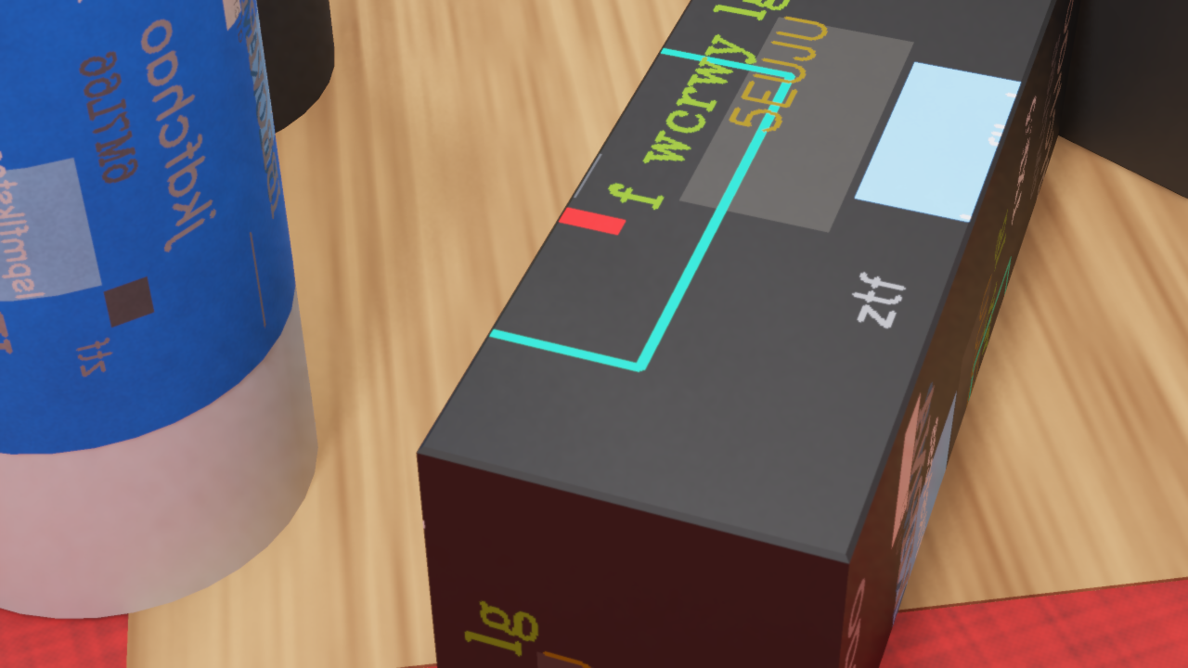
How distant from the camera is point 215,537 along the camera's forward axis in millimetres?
359

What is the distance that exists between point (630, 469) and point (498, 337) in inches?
1.36

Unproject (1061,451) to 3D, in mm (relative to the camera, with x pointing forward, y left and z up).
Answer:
(387, -87, -22)

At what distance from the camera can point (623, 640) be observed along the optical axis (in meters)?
0.31

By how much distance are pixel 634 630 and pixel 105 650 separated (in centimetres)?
10.2

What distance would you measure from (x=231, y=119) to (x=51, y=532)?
79 mm

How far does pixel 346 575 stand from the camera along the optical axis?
36.6cm

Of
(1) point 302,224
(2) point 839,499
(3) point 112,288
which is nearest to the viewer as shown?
(2) point 839,499

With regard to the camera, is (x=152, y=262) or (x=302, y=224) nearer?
(x=152, y=262)

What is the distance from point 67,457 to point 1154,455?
19.5 centimetres

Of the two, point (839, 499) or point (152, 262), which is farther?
point (152, 262)

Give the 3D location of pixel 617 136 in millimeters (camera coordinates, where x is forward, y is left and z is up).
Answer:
(353, -4, 33)

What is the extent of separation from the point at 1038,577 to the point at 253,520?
137mm

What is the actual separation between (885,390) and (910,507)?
0.135 ft

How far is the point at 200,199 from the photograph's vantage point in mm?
318

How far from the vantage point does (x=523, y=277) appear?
326 millimetres

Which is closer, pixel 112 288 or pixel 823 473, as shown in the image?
pixel 823 473

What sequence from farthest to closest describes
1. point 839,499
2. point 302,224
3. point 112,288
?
point 302,224, point 112,288, point 839,499

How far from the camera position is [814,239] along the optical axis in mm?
332

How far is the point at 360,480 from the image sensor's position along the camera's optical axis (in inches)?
15.11

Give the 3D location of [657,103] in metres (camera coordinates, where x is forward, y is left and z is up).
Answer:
(0.360, -0.011, 0.040)

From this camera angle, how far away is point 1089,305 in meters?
0.42

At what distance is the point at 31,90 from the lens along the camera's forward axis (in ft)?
0.95
